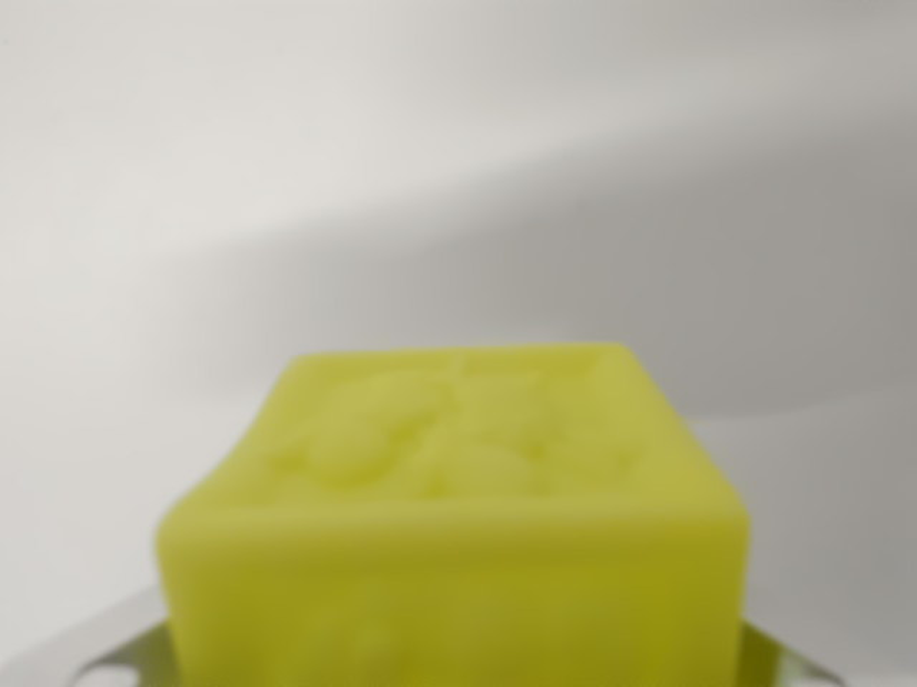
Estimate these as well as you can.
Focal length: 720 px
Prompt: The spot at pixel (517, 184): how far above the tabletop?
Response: 0.0cm.

